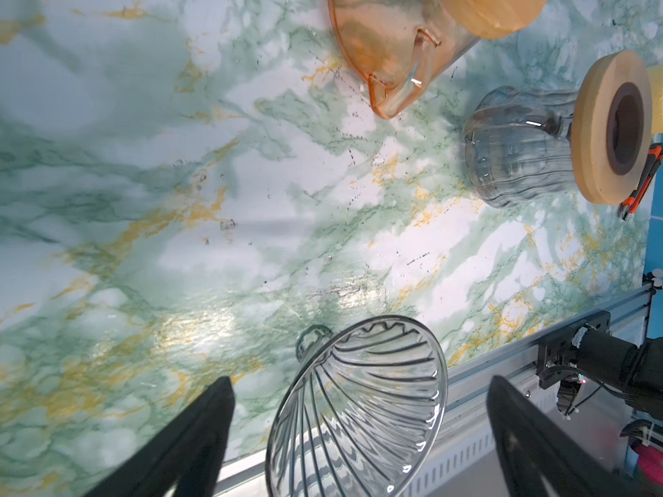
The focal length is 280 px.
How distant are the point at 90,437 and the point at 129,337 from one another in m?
0.055

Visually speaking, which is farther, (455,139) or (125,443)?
(455,139)

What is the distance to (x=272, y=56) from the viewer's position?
17.9 cm

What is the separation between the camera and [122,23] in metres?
0.150

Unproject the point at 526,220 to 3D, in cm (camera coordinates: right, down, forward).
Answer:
(23.9, -3.1, 31.5)

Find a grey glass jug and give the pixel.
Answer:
(517, 151)

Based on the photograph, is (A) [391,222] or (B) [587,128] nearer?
(B) [587,128]

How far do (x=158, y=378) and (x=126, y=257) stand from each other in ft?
0.237

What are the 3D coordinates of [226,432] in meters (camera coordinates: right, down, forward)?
(-0.033, 0.054, 0.096)

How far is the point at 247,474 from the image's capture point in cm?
22.3

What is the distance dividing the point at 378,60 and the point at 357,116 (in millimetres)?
41

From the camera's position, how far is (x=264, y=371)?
21.4 cm

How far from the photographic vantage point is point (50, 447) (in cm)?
17.3

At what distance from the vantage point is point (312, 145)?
0.199 metres

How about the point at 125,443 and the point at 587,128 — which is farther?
the point at 125,443

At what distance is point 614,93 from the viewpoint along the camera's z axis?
162 mm

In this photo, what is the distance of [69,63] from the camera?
5.74 inches

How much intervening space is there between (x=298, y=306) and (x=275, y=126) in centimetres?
12.1
